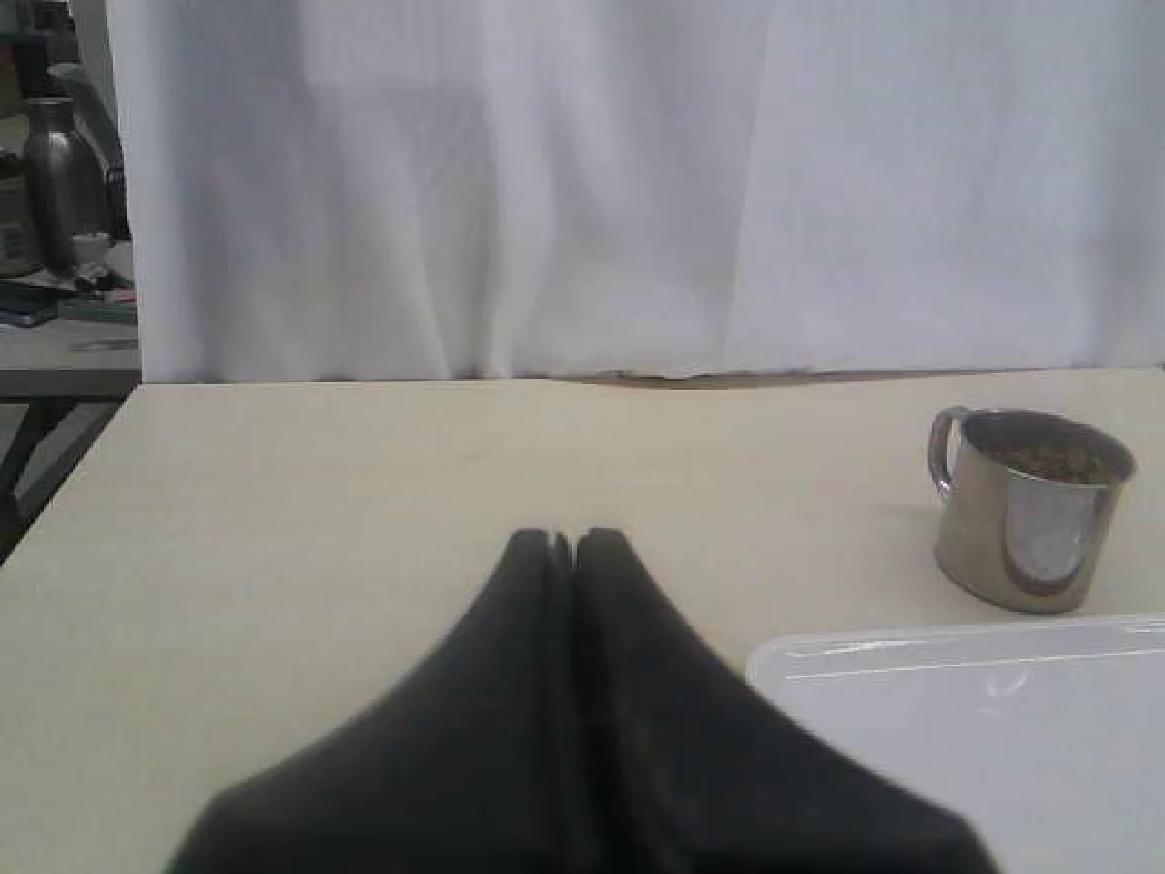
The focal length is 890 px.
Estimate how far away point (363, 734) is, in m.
0.068
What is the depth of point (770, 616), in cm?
45.3
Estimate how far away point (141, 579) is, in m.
0.469
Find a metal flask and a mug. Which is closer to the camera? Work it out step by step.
Metal flask: pixel (66, 182), depth ≈ 89.7 cm
Mug: pixel (1029, 496), depth ≈ 43.8 cm
Depths: 43.8 < 89.7
Closer: mug
